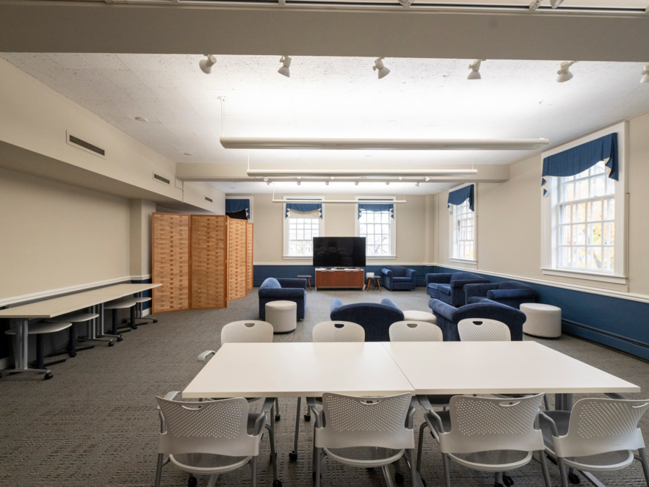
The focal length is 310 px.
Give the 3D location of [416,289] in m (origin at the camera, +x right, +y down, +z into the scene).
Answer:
(3.00, 1.48, 9.93)

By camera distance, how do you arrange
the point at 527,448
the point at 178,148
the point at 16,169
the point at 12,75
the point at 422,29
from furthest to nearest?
the point at 178,148 → the point at 16,169 → the point at 12,75 → the point at 422,29 → the point at 527,448

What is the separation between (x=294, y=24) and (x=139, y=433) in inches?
124

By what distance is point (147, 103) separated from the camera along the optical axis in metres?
3.66

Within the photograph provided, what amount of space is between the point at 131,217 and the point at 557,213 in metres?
7.99

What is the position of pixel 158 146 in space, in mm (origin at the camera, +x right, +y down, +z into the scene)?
(-2849, -1660, 5227)

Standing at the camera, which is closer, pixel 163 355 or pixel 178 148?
pixel 163 355

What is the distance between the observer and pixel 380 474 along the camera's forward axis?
2012 millimetres

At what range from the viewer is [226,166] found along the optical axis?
250 inches

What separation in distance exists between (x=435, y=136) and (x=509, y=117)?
3.56ft

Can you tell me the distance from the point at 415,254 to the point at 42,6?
33.4 ft

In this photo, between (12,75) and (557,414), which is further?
(12,75)

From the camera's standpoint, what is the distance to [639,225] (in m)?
3.95

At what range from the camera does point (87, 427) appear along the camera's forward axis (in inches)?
97.5

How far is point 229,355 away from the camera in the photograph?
7.02ft

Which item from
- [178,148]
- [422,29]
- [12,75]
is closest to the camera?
[422,29]

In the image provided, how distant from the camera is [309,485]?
191 centimetres

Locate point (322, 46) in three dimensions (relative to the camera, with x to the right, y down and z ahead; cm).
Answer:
(-1, -134, 207)

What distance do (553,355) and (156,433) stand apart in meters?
3.04

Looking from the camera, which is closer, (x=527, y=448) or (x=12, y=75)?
(x=527, y=448)

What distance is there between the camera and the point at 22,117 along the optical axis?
2891 millimetres

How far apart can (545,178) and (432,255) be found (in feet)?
17.3

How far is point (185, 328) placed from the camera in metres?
5.27
